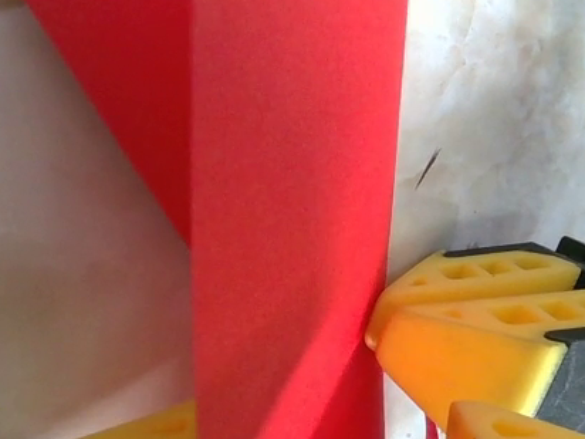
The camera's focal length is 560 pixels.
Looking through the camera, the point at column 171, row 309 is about 107 mm away.
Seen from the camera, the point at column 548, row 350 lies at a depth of 100 mm.
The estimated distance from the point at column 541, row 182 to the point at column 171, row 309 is 168 mm.
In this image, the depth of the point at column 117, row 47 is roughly 71 mm.
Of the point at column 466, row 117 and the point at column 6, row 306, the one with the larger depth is the point at column 466, row 117.
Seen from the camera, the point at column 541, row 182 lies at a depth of 217 mm.
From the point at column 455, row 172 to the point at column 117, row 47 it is 120 mm.
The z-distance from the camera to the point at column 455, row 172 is 167 mm.
